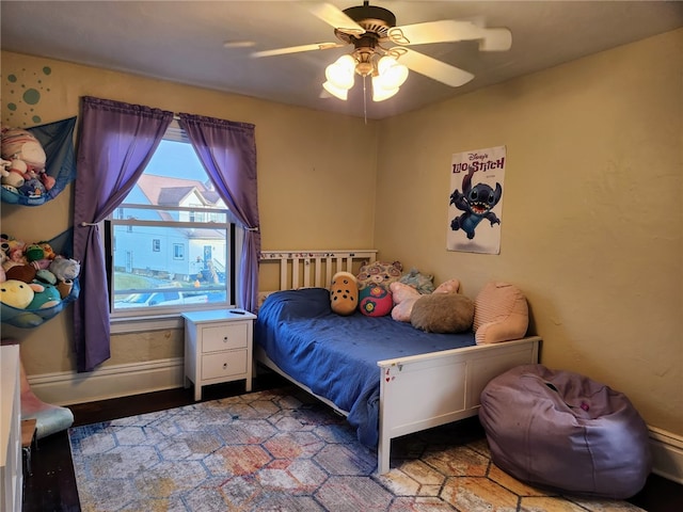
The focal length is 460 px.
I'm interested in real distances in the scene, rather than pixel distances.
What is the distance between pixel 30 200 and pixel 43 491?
163cm

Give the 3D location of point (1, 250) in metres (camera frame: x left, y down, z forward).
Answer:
(2.02, -0.03, 2.71)

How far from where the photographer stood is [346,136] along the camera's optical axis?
430 centimetres

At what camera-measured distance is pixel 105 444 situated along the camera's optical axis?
2.62 metres

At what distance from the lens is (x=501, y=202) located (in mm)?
3295

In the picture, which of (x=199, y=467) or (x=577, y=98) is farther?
(x=577, y=98)

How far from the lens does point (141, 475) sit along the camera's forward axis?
2.31 meters

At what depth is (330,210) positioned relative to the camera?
427cm

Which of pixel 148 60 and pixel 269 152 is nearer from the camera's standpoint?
pixel 148 60

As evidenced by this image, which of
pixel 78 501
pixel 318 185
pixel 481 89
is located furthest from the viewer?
pixel 318 185

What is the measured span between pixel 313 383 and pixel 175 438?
87 centimetres

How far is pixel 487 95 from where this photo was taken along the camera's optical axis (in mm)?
3396

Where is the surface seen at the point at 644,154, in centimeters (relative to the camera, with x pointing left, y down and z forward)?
(-168, -57, 253)

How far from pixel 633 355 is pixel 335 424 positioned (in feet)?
5.96

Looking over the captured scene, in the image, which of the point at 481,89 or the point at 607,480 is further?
the point at 481,89

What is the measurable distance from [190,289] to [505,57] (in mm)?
2828

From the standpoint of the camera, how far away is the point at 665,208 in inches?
96.3

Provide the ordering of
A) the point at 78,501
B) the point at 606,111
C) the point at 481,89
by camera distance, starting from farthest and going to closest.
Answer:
the point at 481,89
the point at 606,111
the point at 78,501

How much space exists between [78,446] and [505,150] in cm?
331

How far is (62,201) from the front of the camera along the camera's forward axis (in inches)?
122

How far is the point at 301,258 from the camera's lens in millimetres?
4078

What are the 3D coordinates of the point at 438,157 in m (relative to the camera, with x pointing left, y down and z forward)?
(-0.81, -0.83, 3.83)

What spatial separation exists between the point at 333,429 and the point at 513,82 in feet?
8.71
